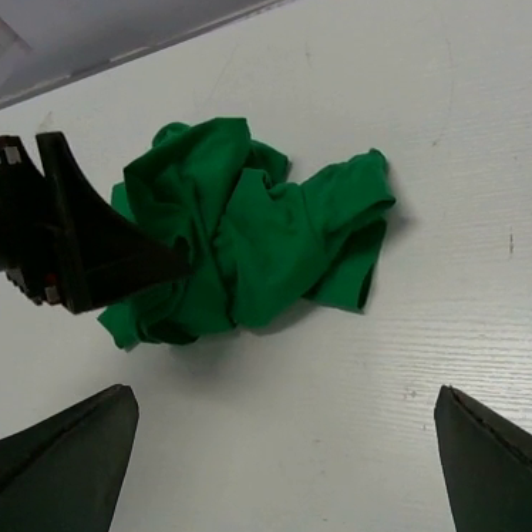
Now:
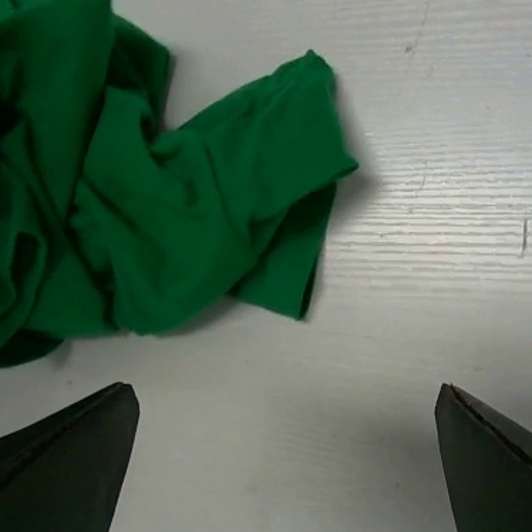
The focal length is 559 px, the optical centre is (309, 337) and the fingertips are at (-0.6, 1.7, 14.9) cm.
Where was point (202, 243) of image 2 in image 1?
[294, 247]
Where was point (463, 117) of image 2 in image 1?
[469, 178]
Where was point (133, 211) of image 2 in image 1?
[253, 231]
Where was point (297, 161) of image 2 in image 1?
[356, 196]
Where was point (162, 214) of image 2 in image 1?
[271, 231]
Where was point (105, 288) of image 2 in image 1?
[230, 289]
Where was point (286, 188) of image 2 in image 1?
[347, 209]
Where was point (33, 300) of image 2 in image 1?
[182, 294]
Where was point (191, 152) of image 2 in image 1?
[292, 192]
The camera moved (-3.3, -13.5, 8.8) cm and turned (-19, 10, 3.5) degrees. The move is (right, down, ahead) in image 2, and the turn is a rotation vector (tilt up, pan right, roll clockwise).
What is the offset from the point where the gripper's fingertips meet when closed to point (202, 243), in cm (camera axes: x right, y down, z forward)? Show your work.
Match in image 1: (294, 247)
Lens distortion: small
Without the rotation = (294, 247) rotated by (19, -10, -3.5) degrees = (173, 37)
Disparity in y = 37 − 243 = -206 px
Pixels from centre = 37 − 337 = -300 px
Depth = (focal length × move down − pixels from centre × move ahead) ÷ disparity = (559 × (-13.5) − (-300) × 8.8) ÷ (-206) = (-7546.5 − (-2640)) ÷ (-206) = -4906.5 ÷ (-206) = 23.8 cm
Right of the camera = (x − centre x) × depth ÷ focal length = (202 − 309) × 23.8 ÷ 559 = -4.6 cm
Down from the camera = (y − centre y) × depth ÷ focal length = (243 − 337) × 23.8 ÷ 559 = -4.0 cm
From the fingertips = (right, down, depth) − fingertips = (-4.6, -4.0, 23.8) − (-0.6, 1.7, 14.9) = (-4.0, -5.7, 8.9) cm
Would closing now pinch that exact spot? no
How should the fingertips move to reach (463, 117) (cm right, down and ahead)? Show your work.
Match in image 1: (469, 178)
Lens distortion: small
Without the rotation = (469, 178) rotated by (19, -10, -3.5) degrees = (367, -51)
Disparity in y = -51 − 117 = -168 px
Pixels from centre = -51 − 337 = -388 px
Depth = (focal length × move down − pixels from centre × move ahead) ÷ disparity = (559 × (-13.5) − (-388) × 8.8) ÷ (-168) = (-7546.5 − (-3414.4)) ÷ (-168) = -4132.1 ÷ (-168) = 24.6 cm
Right of the camera = (x − centre x) × depth ÷ focal length = (463 − 309) × 24.6 ÷ 559 = 6.8 cm
Down from the camera = (y − centre y) × depth ÷ focal length = (117 − 337) × 24.6 ÷ 559 = -9.7 cm
From the fingertips = (right, down, depth) − fingertips = (6.8, -9.7, 24.6) − (-0.6, 1.7, 14.9) = (7.4, -11.4, 9.7) cm
Would closing now pinch that exact spot? no
